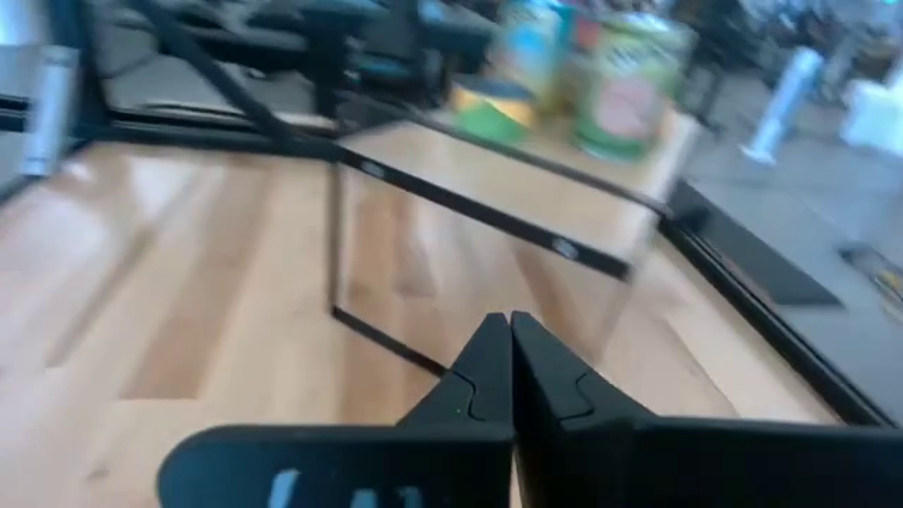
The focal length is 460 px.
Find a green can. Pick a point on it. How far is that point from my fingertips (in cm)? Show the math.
Where the fingertips would meet: at (500, 336), depth ≈ 10.9 cm
Green can: at (644, 47), depth ≈ 32.8 cm
Ahead = object depth − fingertip depth = 32.8 − 10.9 = 21.9 cm
Right of the fingertips ≈ 12.5 cm
Down from the fingertips ≈ -17.0 cm
Distance = √(ahead² + right² + down²) = √(21.9² + 12.5² + (-17.0)²) = 30.4 cm
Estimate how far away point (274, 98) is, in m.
1.01
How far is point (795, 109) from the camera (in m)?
3.88
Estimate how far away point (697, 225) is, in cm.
61.1
